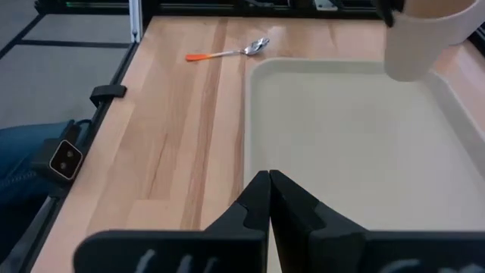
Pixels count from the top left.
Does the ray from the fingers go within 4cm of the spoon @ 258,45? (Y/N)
N.
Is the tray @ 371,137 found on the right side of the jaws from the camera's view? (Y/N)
Y.
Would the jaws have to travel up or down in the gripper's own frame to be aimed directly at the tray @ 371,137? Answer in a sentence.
In the end effector's frame, pointing straight at the tray @ 371,137 requires the gripper to move down.
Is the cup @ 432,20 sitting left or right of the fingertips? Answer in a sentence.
For alignment with the cup @ 432,20, the direction of travel is right.
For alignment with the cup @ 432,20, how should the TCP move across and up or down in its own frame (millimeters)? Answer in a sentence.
In the gripper's frame, pointing the fingers straight at the cup @ 432,20 calls for a shift of 173mm to the right and 80mm up.
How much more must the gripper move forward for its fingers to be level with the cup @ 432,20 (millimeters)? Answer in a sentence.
The gripper's remaining advance to be level with the cup @ 432,20 is 166mm.
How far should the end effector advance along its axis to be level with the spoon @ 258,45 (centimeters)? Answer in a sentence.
To be level with the spoon @ 258,45, the gripper must still advance 43.7cm.
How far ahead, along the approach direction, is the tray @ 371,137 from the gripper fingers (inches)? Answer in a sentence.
Along the tool axis, the tray @ 371,137 sits beyond the tool tip by 9.9in.
